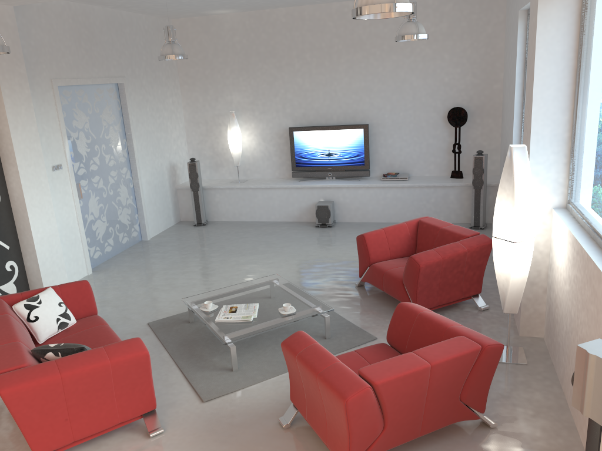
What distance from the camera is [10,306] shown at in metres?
4.50

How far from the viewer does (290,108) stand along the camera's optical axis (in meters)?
9.05

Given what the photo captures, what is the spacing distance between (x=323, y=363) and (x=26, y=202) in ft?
13.8

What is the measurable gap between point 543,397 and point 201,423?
252cm

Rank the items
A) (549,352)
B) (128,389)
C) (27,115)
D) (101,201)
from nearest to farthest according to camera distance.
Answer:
1. (128,389)
2. (549,352)
3. (27,115)
4. (101,201)

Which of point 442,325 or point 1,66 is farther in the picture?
point 1,66

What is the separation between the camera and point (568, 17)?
3933 millimetres

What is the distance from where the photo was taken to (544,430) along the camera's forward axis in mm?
3493

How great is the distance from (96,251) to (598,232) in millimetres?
6237

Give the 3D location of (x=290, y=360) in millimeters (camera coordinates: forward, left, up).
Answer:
(3520, 69, -911)

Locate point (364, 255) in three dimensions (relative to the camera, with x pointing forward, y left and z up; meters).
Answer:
(5.72, -0.70, -0.33)

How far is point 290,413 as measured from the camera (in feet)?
12.2

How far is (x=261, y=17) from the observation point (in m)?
8.73

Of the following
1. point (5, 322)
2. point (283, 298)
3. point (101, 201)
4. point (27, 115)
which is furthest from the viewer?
point (101, 201)

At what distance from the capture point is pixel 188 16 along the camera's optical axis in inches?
351

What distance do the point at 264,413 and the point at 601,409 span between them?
2.31 m

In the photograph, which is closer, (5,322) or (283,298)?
(5,322)

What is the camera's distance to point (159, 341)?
507 cm

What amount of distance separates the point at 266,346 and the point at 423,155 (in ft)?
16.7

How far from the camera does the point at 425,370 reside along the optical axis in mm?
3016

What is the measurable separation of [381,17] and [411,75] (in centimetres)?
535

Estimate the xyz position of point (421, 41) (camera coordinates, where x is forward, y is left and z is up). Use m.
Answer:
(8.21, -1.89, 2.90)

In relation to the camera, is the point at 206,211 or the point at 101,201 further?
the point at 206,211
